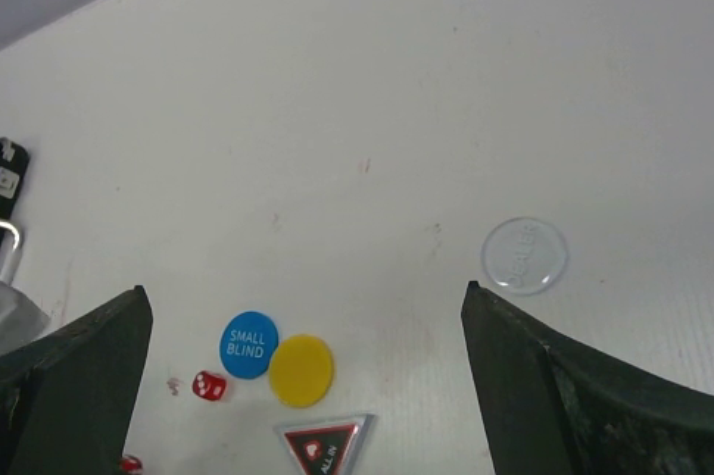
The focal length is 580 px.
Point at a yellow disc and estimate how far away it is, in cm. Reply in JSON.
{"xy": [301, 365], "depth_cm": 40.4}
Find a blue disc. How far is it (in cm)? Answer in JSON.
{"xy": [252, 338], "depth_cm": 42.9}
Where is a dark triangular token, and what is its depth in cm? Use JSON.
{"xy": [323, 449], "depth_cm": 37.0}
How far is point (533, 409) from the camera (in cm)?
9.9
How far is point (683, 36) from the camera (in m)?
0.362
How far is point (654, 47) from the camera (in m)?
0.368
